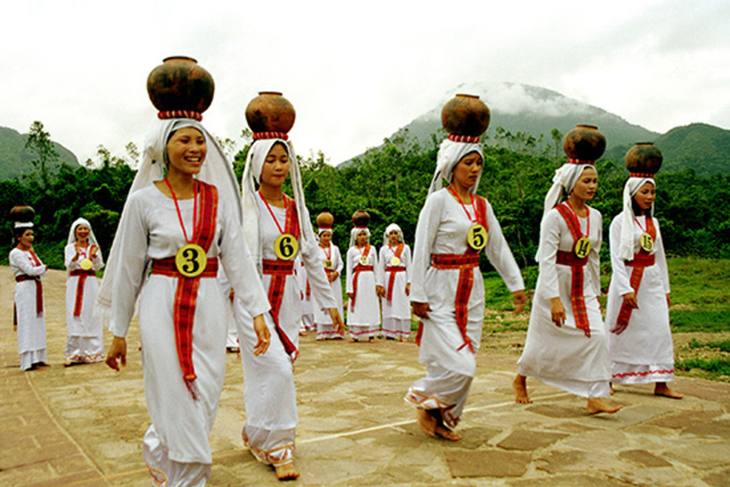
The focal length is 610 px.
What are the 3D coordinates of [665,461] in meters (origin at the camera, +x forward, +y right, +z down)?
(3.74, 1.85, 1.34)

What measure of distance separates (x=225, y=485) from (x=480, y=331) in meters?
2.06

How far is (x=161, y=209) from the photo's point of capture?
3193mm

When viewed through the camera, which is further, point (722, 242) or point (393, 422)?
point (722, 242)

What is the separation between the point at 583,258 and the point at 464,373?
1.86 m

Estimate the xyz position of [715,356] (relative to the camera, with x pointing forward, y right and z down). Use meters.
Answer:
(7.68, 4.42, 1.42)

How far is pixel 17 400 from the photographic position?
6223 millimetres

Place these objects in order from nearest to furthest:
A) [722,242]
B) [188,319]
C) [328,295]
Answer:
[188,319] → [328,295] → [722,242]

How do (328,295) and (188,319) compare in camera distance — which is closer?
(188,319)

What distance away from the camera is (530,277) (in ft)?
56.2

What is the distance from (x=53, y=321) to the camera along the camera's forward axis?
624 inches

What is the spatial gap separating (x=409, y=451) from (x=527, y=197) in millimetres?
18223

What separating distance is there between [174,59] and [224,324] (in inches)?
59.6

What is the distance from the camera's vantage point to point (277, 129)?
4.29 metres

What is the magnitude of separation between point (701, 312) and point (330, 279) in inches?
279

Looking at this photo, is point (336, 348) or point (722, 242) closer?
point (336, 348)

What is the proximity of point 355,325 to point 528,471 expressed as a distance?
7.65m

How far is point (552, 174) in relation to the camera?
25922 millimetres

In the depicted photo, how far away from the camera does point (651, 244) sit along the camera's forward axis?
595 centimetres

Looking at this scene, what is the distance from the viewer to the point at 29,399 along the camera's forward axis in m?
6.24

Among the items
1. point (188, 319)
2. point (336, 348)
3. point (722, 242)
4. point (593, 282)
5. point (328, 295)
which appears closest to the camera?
point (188, 319)

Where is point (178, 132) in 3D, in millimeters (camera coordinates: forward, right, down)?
(3291, -1009, -598)

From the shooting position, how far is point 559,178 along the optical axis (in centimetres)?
545
